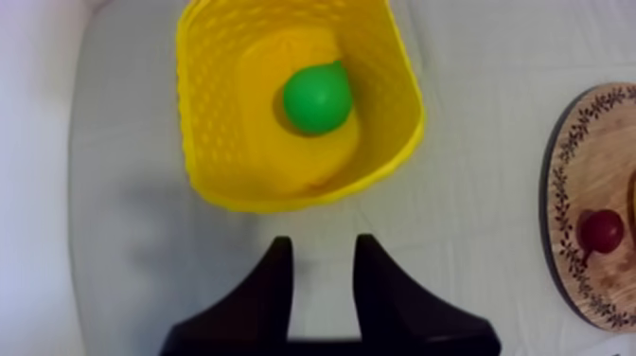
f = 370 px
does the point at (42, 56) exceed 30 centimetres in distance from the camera yes
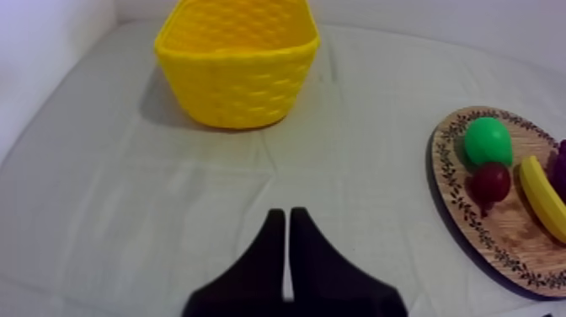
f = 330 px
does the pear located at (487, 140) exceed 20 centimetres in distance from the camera yes
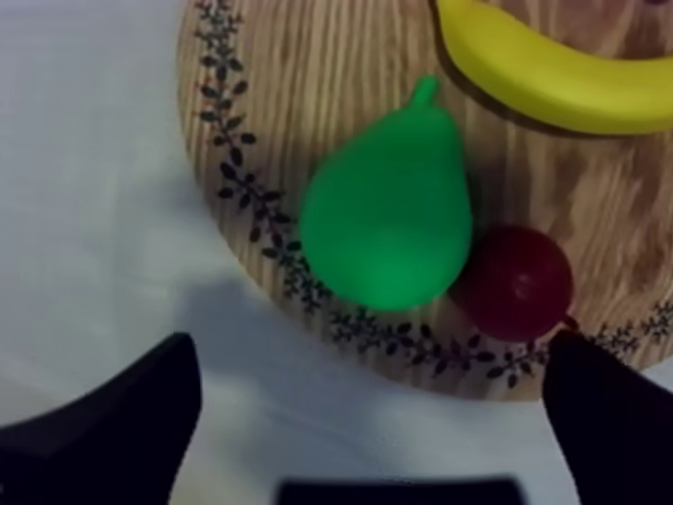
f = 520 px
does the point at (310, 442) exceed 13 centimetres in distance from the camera yes
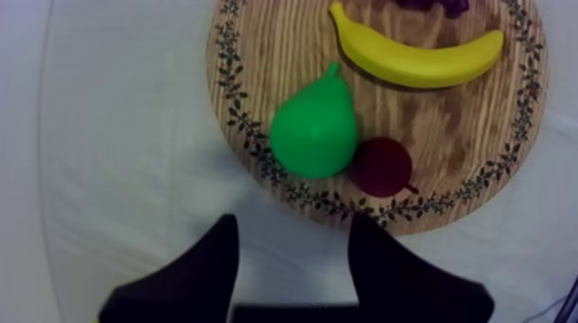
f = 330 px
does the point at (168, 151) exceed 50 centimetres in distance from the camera no
